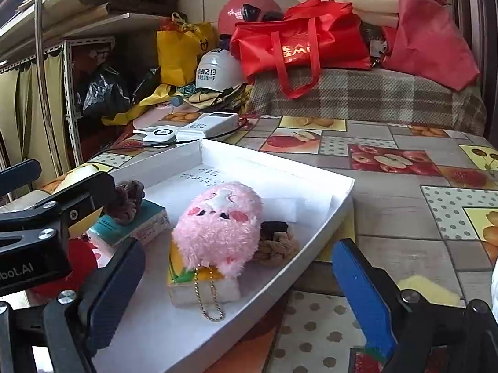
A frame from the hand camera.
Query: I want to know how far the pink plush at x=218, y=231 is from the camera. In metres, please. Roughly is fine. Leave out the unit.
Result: 0.17
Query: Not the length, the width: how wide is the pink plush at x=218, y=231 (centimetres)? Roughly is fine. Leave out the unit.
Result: 6
